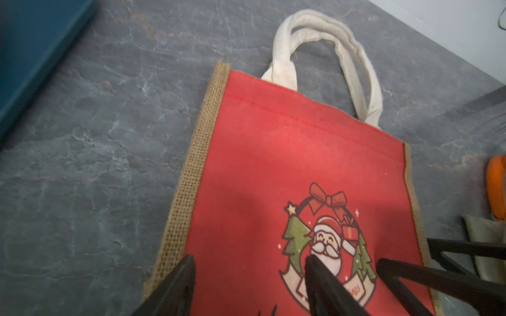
The arm brings its fingertips to the blue tray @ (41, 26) by translating the gripper 16.5 cm to the left, 11.3 cm up and 10.6 cm forward.
Projected onto the approach axis, the distance from the fingertips to the red jute bag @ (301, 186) comes to 7.2 cm.
Relative to where the gripper currently aims, the white handle lies 9.1 cm to the right and 12.9 cm up.
Ignoring sideways offset, the white handle is ahead of the fingertips along the gripper's pointing direction by 21.9 cm.
Lining my fingers up with the red jute bag takes a sideways move of 4.6 cm to the right.
